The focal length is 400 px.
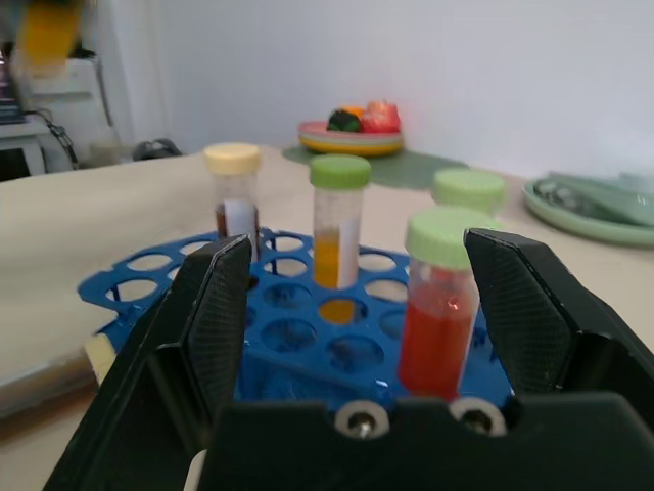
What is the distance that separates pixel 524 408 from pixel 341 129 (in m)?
0.698

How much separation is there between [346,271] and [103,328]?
141mm

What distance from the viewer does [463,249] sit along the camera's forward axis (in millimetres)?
128

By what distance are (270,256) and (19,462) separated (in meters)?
0.165

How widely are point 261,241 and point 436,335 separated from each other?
0.160 m

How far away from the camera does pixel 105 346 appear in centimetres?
20.9

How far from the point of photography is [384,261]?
11.40 inches

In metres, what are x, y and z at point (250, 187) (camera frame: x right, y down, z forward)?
(-0.045, -0.035, 0.249)

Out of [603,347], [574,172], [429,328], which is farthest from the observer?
[574,172]

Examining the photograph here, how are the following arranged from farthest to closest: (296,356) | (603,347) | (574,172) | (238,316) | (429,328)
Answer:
(574,172) → (296,356) → (429,328) → (238,316) → (603,347)

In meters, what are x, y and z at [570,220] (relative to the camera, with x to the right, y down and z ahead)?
(0.261, -0.026, 0.423)

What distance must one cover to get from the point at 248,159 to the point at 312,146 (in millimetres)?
468

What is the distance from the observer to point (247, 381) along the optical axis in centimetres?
18.6

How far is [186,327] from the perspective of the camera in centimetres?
6.3

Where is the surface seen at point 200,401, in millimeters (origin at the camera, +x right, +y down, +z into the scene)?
(-20, 25, 65)

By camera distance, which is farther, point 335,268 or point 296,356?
point 335,268

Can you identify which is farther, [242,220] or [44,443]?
[242,220]

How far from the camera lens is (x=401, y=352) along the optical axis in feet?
0.550

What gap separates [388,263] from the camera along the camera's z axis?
0.281 meters

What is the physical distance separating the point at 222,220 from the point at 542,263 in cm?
20.4

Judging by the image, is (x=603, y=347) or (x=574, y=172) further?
(x=574, y=172)

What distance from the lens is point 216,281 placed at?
0.077m

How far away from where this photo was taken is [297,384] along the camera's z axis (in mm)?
175
